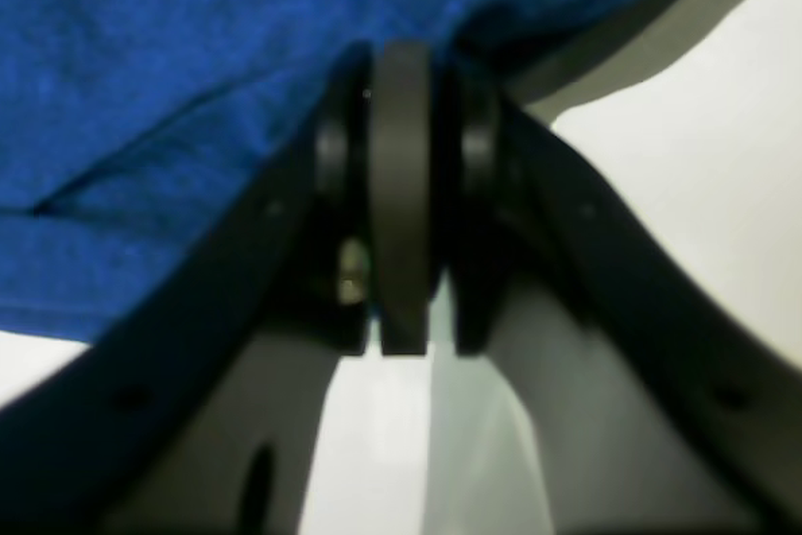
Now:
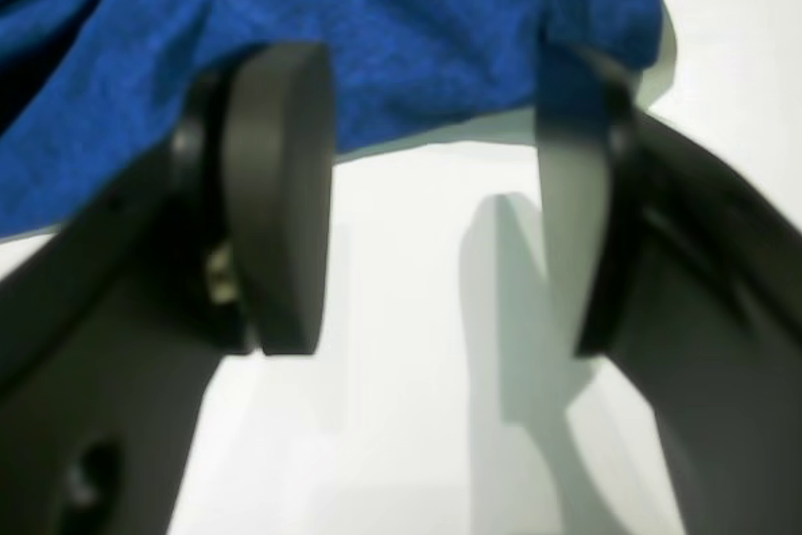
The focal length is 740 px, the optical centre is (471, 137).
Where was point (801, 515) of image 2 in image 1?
on the gripper
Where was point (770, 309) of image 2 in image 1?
on the gripper
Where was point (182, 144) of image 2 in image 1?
on the gripper
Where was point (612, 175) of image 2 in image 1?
on the gripper
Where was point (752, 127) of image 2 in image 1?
out of view
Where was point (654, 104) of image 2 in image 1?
out of view
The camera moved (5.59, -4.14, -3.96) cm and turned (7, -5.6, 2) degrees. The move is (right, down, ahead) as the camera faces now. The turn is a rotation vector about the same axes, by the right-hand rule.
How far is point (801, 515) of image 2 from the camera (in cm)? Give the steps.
Match in image 1: it moves with the camera, so can't triangulate
Estimated depth: about 6.0 cm
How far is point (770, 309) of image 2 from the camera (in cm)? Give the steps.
Match in image 1: it moves with the camera, so can't triangulate
Estimated depth: about 6.2 cm
